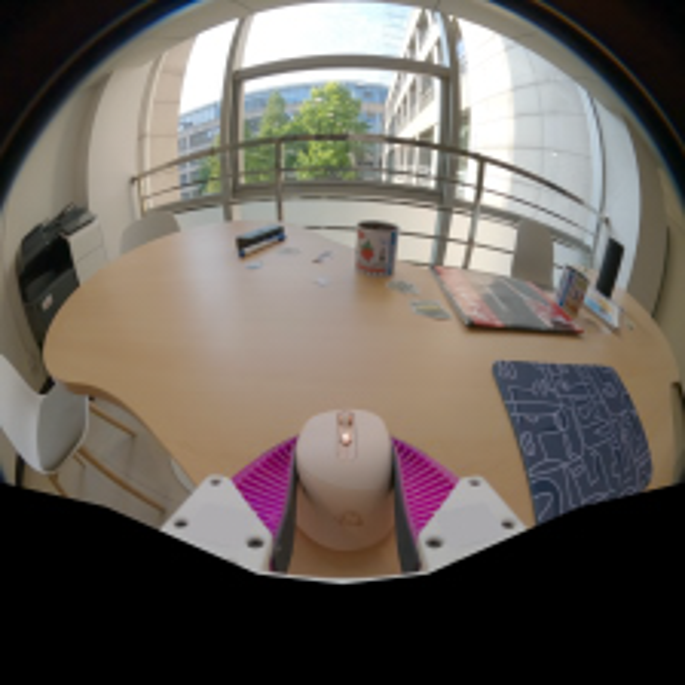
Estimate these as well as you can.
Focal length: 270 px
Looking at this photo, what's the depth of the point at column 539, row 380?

0.256 meters

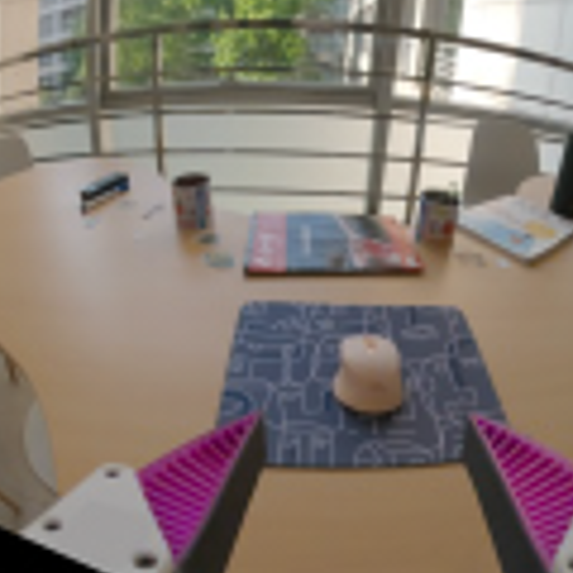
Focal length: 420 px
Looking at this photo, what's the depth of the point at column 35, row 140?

2.127 meters

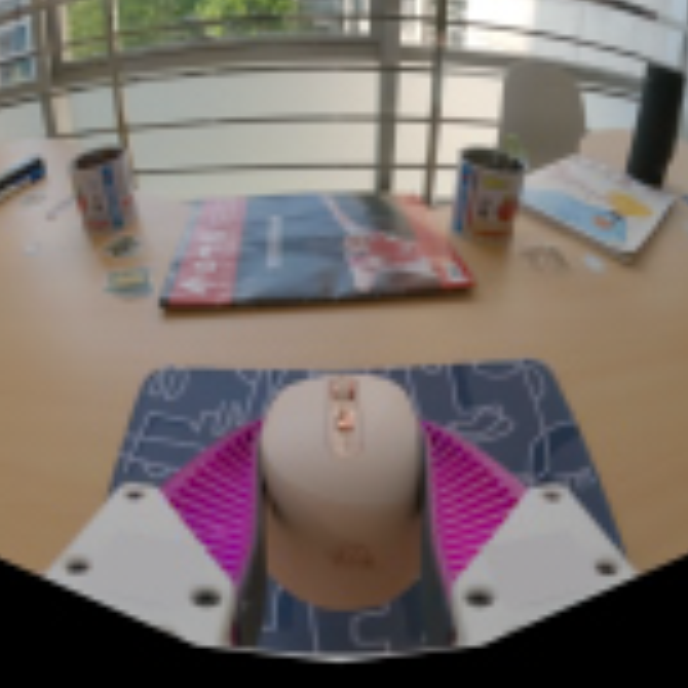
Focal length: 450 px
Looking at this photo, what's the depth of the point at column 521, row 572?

0.074 meters

